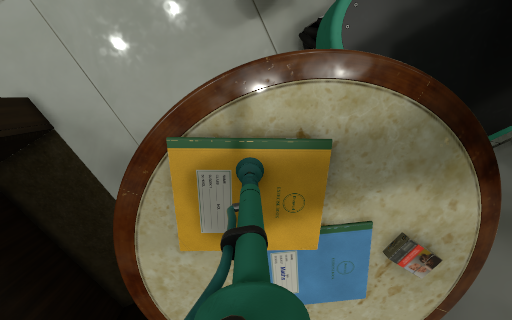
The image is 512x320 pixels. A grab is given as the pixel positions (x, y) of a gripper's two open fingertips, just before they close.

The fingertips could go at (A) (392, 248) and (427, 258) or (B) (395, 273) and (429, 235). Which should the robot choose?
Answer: B

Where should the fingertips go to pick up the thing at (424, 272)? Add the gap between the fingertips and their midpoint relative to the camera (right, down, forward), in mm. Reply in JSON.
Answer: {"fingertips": [[395, 267], [426, 238]], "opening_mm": 65, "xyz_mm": [243, 147, 313]}

